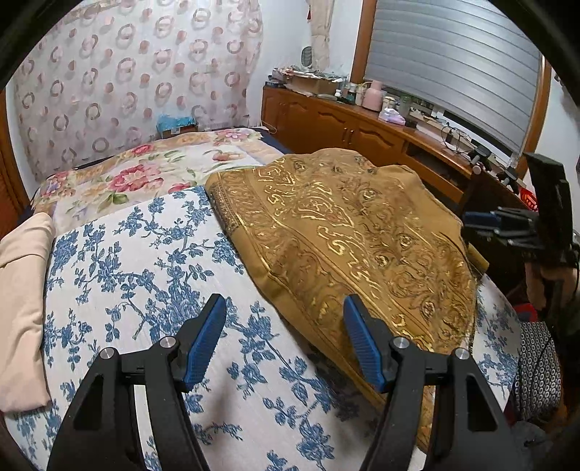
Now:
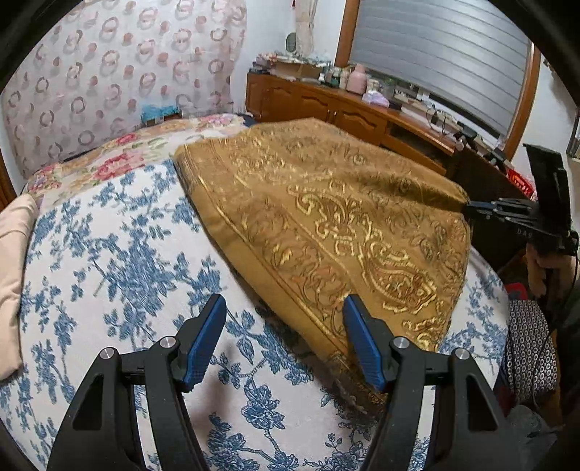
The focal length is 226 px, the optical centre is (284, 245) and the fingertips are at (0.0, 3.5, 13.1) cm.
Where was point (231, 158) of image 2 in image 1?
[266, 194]
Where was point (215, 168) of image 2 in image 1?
[252, 205]
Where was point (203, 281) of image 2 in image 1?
[254, 328]
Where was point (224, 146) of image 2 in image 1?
[257, 177]
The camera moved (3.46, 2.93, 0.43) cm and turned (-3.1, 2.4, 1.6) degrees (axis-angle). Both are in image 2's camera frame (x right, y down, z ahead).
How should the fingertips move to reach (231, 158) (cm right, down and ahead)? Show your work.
Same point in image 1: (266, 194)
Lens distortion: too large to triangulate
Depth by eye: about 25.9 cm
Right of the camera: about -6.6 cm
Down from the camera: about -10.7 cm
Offset = (right, down, depth) - fingertips = (-6.6, -10.7, 25.9) - (0.0, 3.5, 13.1) = (-6.6, -14.2, 12.8) cm
Between the fingers? no
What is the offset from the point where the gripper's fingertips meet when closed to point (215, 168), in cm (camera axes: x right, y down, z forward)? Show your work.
Same point in image 1: (252, 205)
Lens distortion: too large to triangulate
Depth by eye: about 24.2 cm
Right of the camera: about -8.0 cm
Down from the camera: about -8.9 cm
Offset = (right, down, depth) - fingertips = (-8.0, -8.9, 24.2) - (0.0, 3.5, 13.1) = (-8.0, -12.4, 11.1) cm
Between the fingers? no
